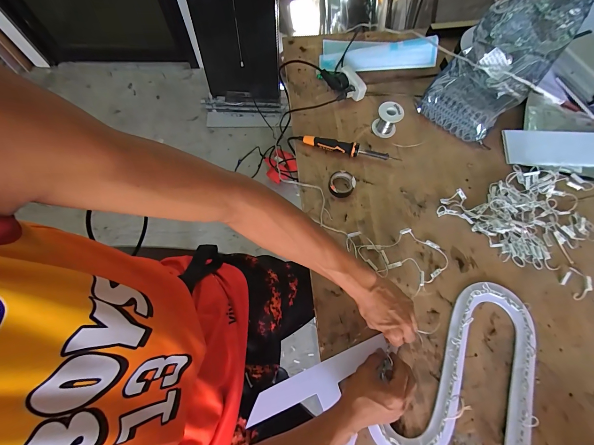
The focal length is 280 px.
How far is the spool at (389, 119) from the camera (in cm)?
61.4
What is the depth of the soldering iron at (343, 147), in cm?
60.0
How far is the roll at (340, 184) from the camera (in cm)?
57.3
